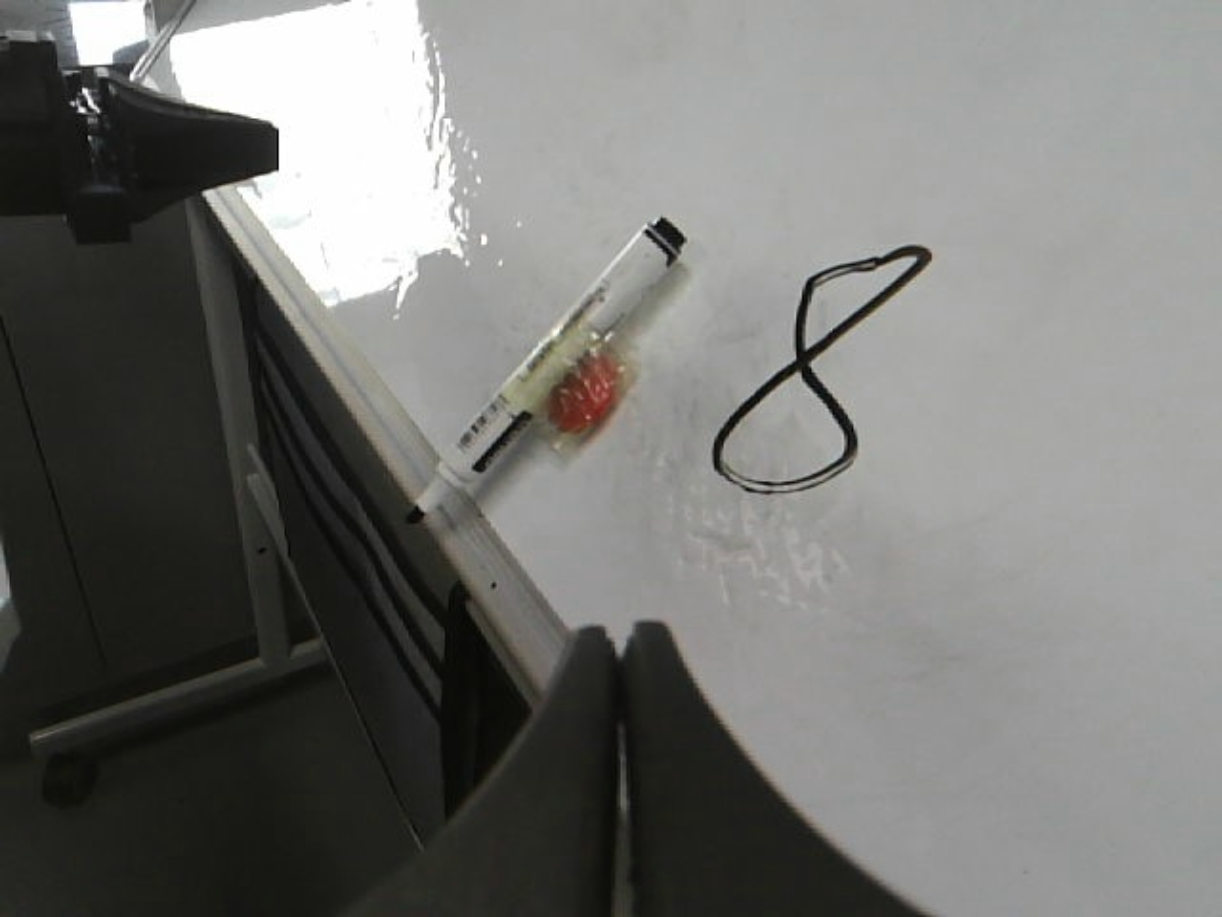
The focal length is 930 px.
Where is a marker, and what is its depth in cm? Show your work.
Position in the image: (655, 247)
Edge pixels: (412, 520), (674, 226)
Span in pixels = sqrt((674 - 412)^2 + (520 - 226)^2) = 394 px
Actual span: about 13.8 cm
Depth = focal length * actual span / span in pixels = 930 * 13.8 / 394 = 32.6 cm
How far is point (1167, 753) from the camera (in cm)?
20.6
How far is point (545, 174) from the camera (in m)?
0.405
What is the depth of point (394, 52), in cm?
54.2
